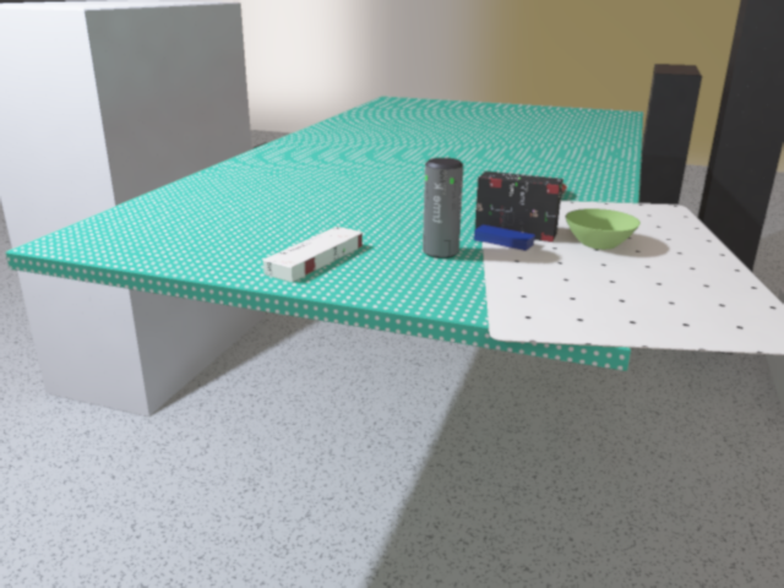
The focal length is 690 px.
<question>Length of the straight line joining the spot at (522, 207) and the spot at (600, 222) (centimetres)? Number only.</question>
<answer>13.2</answer>
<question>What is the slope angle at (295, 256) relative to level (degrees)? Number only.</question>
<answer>1</answer>
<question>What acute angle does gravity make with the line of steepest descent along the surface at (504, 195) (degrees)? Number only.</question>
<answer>0</answer>
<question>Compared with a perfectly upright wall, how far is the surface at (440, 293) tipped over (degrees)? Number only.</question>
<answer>90</answer>
